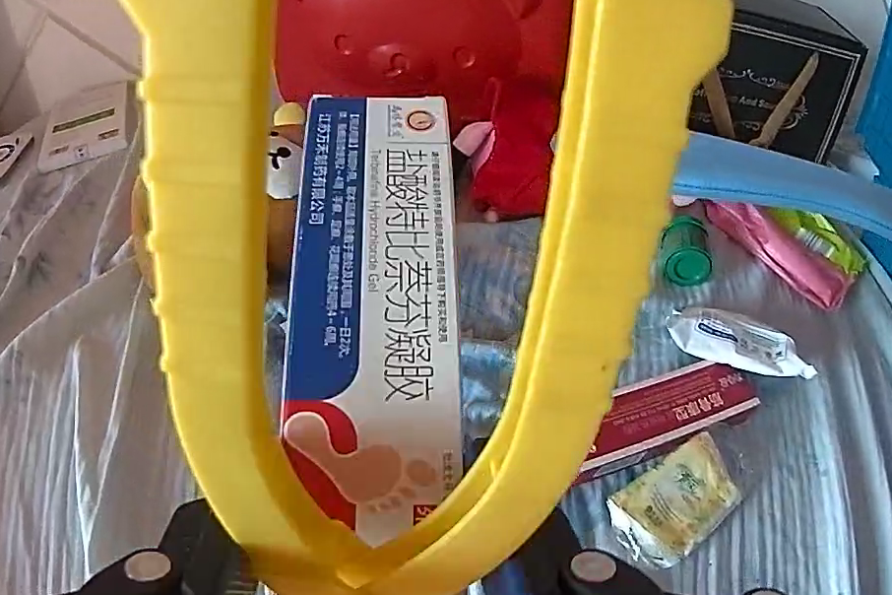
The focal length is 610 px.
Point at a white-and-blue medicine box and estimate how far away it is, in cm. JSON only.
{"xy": [366, 301], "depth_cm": 13.6}
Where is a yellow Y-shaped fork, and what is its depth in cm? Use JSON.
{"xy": [209, 273], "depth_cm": 6.3}
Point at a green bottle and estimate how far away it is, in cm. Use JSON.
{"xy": [687, 247], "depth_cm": 41.2}
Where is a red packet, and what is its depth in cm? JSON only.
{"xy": [671, 409], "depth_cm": 32.9}
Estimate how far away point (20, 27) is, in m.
0.623
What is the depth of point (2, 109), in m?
0.706
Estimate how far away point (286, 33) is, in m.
0.509
